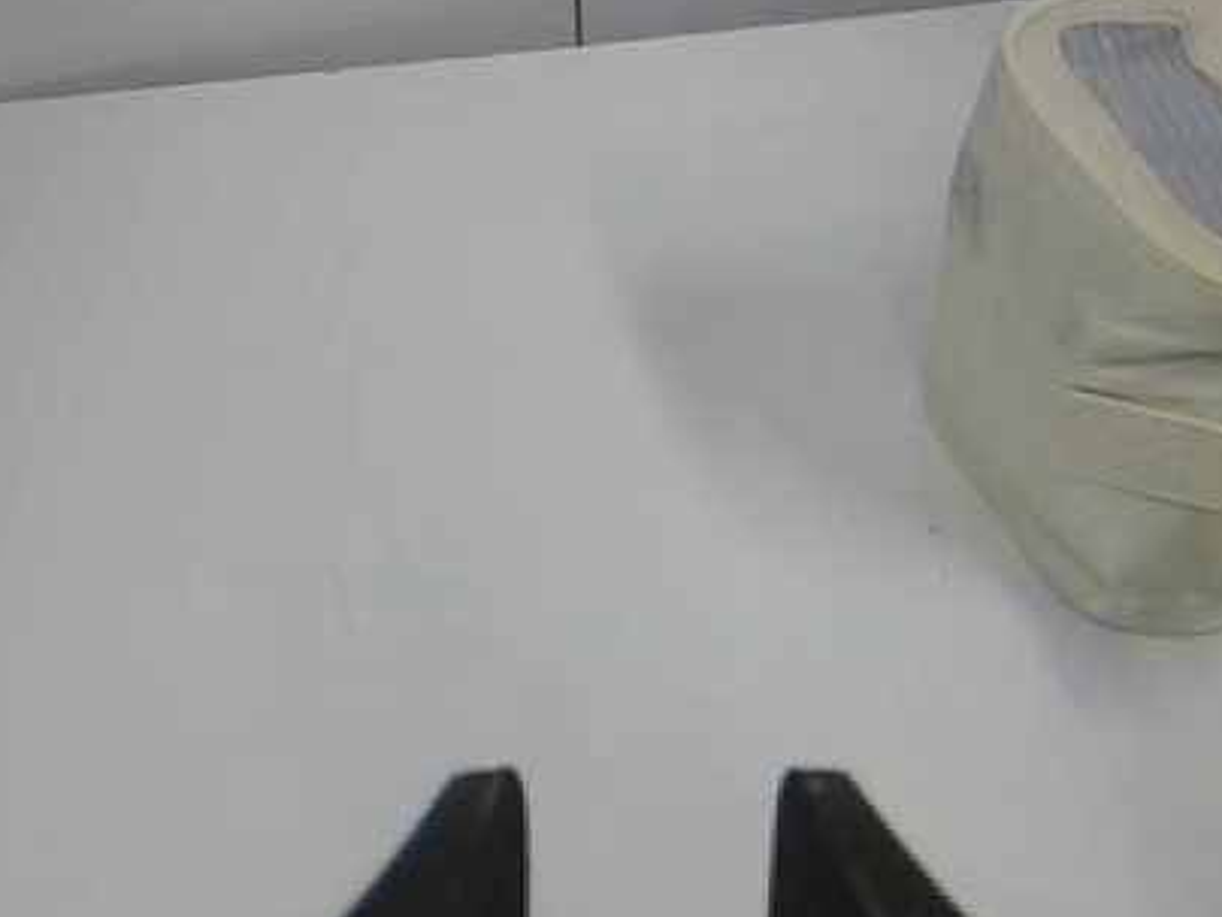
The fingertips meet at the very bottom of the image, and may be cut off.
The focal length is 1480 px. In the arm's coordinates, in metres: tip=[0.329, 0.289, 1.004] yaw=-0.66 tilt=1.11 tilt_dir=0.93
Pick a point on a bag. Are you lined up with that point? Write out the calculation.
Bag: at (1156, 488)
Going straight down, the gripper lands: below the image
Offset right in the image ≈ 0.143 m
Offset up in the image ≈ 0.231 m
Image right, in the arm's axes = (cos(yaw), sin(yaw)) = (cos(-0.66), sin(-0.66)) = (0.790, -0.613)
Image up, in the arm's axes = (-sin(yaw), cos(yaw)) = (0.613, 0.790)
Move = offset right * image right + offset up * image up = 0.143 * (0.790, -0.613) + 0.231 * (0.613, 0.790) = (0.255, 0.095) m
Goal = tip + move = (0.329, 0.289) + (0.255, 0.095) = (0.584, 0.384) m
Distance to move = sqrt(0.255^2 + 0.095^2) = 0.272 m
Lined up (within 0.02 m)? 0.272 >= 0.02, so no
